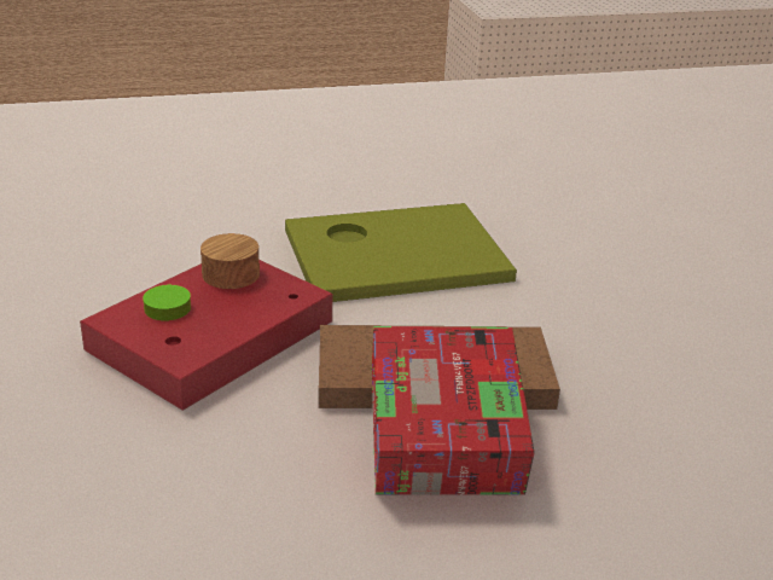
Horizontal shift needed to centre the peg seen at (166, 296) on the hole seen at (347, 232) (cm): 14.2
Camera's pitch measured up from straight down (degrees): 59
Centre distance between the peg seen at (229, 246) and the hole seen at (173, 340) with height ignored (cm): 7.0
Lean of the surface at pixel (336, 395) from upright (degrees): 0
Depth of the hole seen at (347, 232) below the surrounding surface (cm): 0.5
